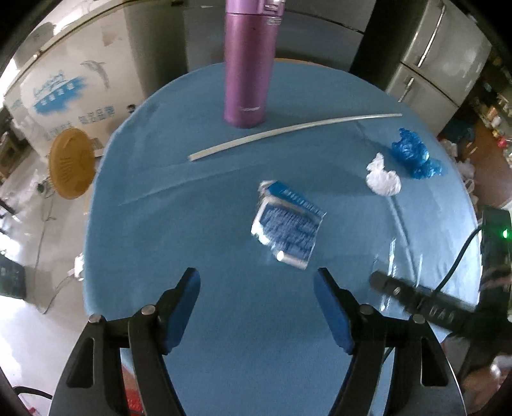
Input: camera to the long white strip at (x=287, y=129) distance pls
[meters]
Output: Around 0.278 m.
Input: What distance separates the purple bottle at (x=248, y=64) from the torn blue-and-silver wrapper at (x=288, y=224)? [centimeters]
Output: I'd say 19.1 cm.
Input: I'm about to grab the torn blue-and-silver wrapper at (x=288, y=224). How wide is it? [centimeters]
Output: About 6.6 cm across.
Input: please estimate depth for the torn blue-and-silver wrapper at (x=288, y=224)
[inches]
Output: Looks like 7.6 in.
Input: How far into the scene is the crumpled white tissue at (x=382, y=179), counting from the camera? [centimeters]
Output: Roughly 22.7 cm.
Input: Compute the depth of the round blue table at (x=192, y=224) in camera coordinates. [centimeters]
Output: Maybe 20.1 cm.
